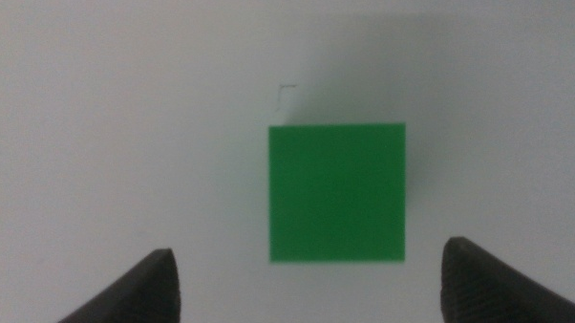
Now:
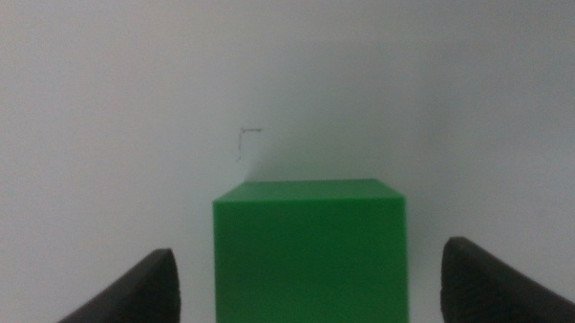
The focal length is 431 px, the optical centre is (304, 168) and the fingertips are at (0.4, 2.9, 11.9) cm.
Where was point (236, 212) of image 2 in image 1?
[286, 135]
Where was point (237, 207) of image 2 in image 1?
[287, 132]
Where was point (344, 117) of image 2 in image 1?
[361, 76]
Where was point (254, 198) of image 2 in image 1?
[298, 125]
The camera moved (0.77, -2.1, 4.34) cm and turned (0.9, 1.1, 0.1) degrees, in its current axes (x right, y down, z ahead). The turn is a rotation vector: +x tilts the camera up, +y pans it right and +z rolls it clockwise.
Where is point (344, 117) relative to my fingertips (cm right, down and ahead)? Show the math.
Match in image 1: (361, 76)
Lens distortion: small
With the camera's turn undone = (361, 76) rotated by (-0.9, -1.1, -0.1) degrees = (352, 83)
Shift in y = 83 - 117 = -34 px
Pixels from centre = 83 - 168 = -85 px
Depth = (focal length * move down - pixels from centre * move ahead) / shift = (431 * (-2.1) - (-85) * 4.34) / (-34) = (-905.1 - (-368.9)) / (-34) = -536.2 / (-34) = 15.8 cm
Right of the camera = (x - centre x) * depth / focal length = (344 - 304) * 15.8 / 431 = 1.5 cm
Down from the camera = (y - centre y) * depth / focal length = (117 - 168) * 15.8 / 431 = -1.9 cm
From the fingertips = (right, down, depth) - fingertips = (1.5, -1.9, 15.8) - (0.4, 2.9, 11.9) = (1.1, -4.8, 3.9) cm
Between the fingers? no
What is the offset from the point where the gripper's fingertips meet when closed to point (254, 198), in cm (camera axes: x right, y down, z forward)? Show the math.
Match in image 1: (298, 125)
Lens distortion: small
With the camera's turn undone = (298, 125) rotated by (-0.9, -1.1, -0.1) degrees = (290, 132)
Shift in y = 132 - 198 = -66 px
Pixels from centre = 132 - 168 = -36 px
Depth = (focal length * move down - pixels from centre * move ahead) / shift = (431 * (-2.1) - (-36) * 4.34) / (-66) = (-905.1 - (-156.24)) / (-66) = -748.86 / (-66) = 11.3 cm
Right of the camera = (x - centre x) * depth / focal length = (254 - 304) * 11.3 / 431 = -1.3 cm
Down from the camera = (y - centre y) * depth / focal length = (198 - 168) * 11.3 / 431 = 0.8 cm
From the fingertips = (right, down, depth) - fingertips = (-1.3, 0.8, 11.3) - (0.4, 2.9, 11.9) = (-1.7, -2.1, -0.6) cm
Between the fingers? no
